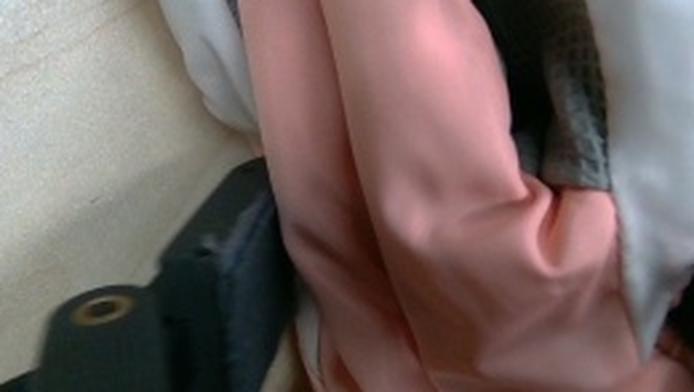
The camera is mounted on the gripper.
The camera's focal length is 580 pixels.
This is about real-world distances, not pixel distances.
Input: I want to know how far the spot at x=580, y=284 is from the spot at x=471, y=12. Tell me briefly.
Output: Straight line: 1.3 inches.
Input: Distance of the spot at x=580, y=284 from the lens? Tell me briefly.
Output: Looks like 2.5 inches.
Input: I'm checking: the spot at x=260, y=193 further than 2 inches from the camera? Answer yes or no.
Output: Yes
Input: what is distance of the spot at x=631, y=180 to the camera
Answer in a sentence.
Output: I'd say 2.4 inches.
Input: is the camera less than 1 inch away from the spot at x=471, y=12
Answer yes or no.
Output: No
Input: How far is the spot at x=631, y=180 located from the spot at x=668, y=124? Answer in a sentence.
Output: They're about 0.3 inches apart.
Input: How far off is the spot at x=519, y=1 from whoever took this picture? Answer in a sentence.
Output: I'd estimate 2.5 inches.
